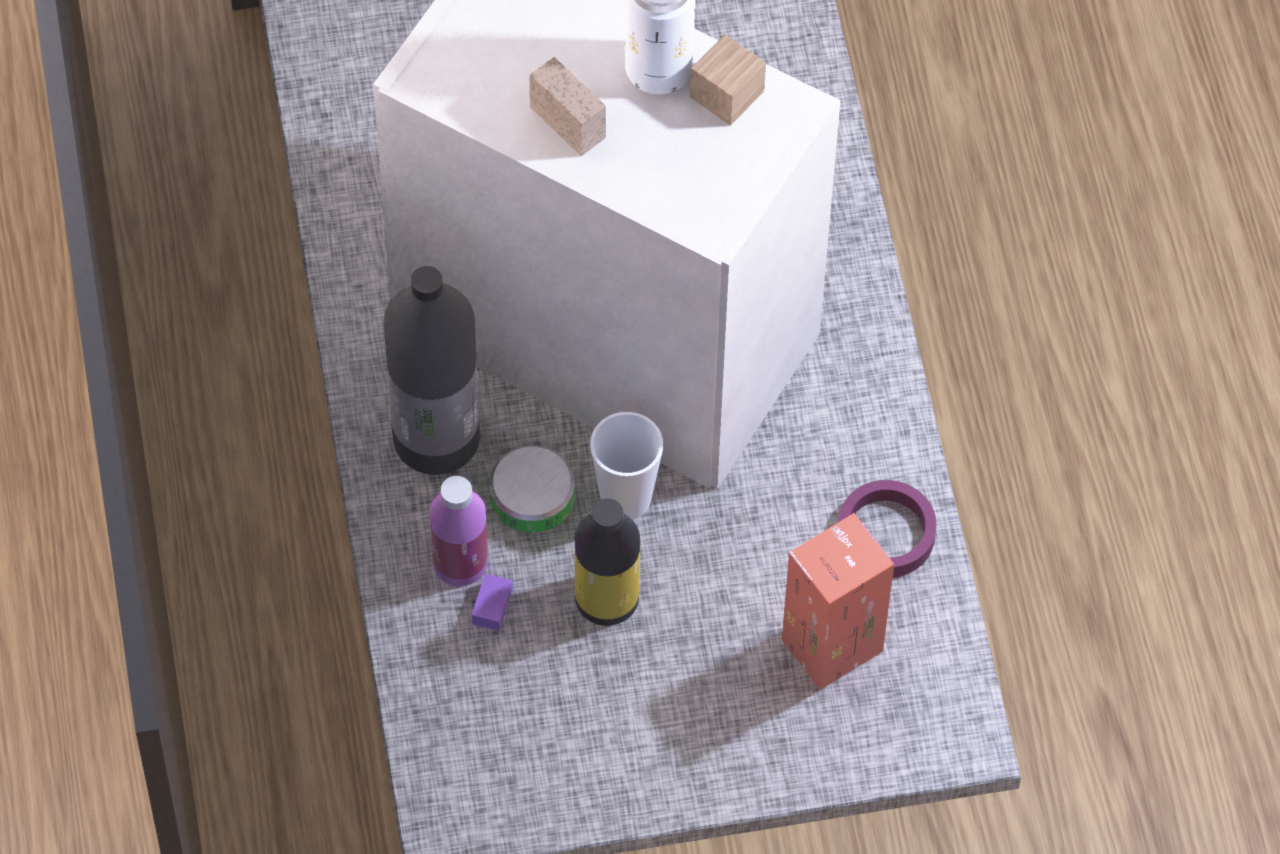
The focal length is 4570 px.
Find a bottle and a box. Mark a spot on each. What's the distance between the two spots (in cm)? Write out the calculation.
Bottle: at (458, 533), depth ≈ 443.1 cm
Box: at (837, 601), depth ≈ 431.7 cm
Gap across the image ≈ 36.8 cm
Depth gap = 443.1 - 431.7 = 11.4 cm
Straight-line distance = sqrt(gap across the image^2 + depth gap^2) = sqrt(36.8^2 + 11.4^2) = 38.5 cm
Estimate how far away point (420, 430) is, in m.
4.51
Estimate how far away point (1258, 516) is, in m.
5.59
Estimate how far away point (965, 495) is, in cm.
560.3
